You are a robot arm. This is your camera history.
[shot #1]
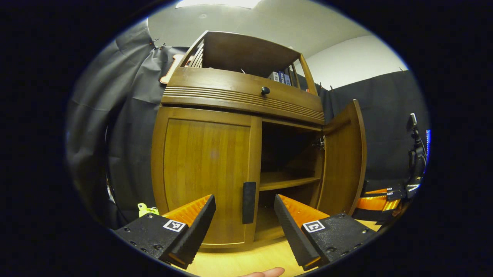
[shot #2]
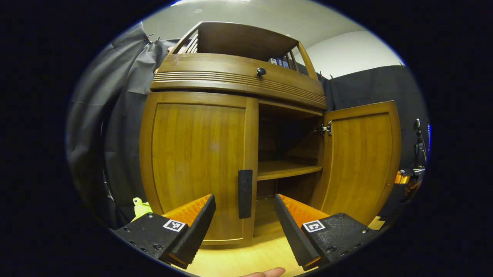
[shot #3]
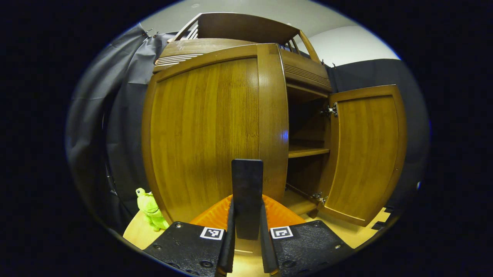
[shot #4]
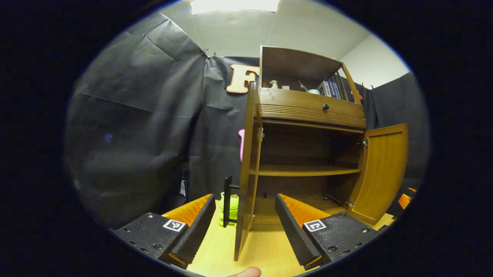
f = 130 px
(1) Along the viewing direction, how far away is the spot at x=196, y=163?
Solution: 70.8 centimeters
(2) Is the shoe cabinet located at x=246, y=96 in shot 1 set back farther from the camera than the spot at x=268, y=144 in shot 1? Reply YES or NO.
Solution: NO
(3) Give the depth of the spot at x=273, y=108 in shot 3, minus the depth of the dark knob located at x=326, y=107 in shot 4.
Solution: -27.3 centimeters
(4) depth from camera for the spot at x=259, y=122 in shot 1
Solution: 33.5 centimeters
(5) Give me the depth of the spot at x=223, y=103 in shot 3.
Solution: 15.8 centimeters
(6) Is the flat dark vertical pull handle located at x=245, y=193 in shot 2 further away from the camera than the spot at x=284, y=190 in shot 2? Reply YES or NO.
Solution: NO
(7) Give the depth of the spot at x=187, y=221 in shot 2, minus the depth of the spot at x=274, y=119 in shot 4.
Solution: -38.3 centimeters
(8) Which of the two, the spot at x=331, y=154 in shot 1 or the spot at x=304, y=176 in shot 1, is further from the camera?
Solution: the spot at x=304, y=176 in shot 1
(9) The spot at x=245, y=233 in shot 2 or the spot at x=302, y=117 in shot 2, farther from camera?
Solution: the spot at x=302, y=117 in shot 2
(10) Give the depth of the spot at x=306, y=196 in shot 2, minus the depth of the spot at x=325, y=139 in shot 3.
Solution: 7.4 centimeters
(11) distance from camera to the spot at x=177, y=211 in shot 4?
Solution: 8.3 centimeters
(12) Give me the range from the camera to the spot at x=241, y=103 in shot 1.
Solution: 32.1 centimeters
